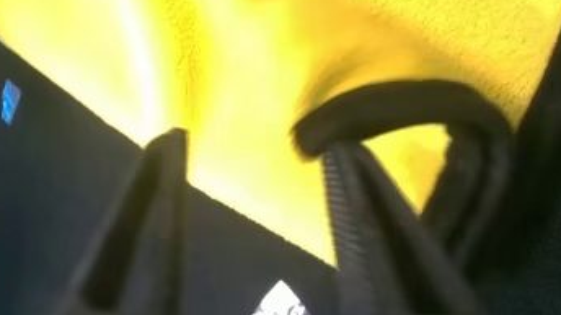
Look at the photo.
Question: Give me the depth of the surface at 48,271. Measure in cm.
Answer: About 29.7 cm

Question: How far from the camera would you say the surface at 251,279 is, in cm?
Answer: About 22.0 cm

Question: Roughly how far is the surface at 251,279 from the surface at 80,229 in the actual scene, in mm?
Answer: About 112 mm

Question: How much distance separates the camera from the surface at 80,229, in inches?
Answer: About 10.8 in

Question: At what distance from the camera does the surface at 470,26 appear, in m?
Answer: About 0.160 m

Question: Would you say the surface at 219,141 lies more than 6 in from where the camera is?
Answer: Yep

